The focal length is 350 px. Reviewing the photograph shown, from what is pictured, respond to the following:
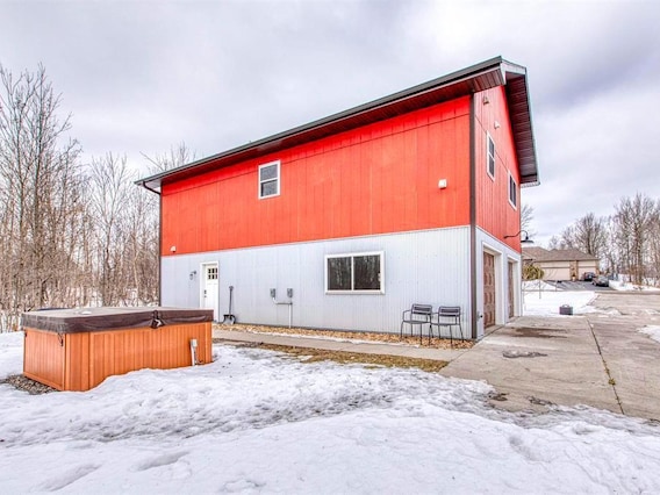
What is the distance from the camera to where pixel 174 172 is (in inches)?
495

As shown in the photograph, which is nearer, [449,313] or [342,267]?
[449,313]

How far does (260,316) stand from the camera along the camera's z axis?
34.9 feet

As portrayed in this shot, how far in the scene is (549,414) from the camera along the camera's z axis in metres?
3.17

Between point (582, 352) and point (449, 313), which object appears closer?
point (582, 352)

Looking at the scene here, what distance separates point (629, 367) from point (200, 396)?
5742 mm

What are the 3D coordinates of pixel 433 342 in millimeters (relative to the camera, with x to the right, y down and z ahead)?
(2146, 1943, 7193)

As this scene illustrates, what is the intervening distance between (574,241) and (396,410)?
56.9 meters

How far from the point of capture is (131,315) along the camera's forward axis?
15.3 feet

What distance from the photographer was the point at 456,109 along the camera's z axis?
7546mm

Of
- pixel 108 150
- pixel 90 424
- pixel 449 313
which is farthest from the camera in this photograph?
pixel 108 150

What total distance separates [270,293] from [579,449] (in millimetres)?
8772

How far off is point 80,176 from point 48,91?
3.08 m

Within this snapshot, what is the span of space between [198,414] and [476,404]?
270 centimetres

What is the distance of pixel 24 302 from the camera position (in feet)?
34.6

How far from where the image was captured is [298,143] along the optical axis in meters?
10.0

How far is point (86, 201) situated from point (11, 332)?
6654 millimetres

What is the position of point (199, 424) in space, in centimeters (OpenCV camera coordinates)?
(-114, 155, 315)

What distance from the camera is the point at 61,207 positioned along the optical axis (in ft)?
39.2

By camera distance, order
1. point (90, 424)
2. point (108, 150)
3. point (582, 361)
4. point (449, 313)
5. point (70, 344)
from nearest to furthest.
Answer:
point (90, 424)
point (70, 344)
point (582, 361)
point (449, 313)
point (108, 150)

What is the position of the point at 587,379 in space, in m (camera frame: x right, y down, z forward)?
(3.26, 1.67, 4.35)

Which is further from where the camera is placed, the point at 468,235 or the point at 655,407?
the point at 468,235

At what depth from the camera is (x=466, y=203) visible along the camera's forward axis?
7.37 metres
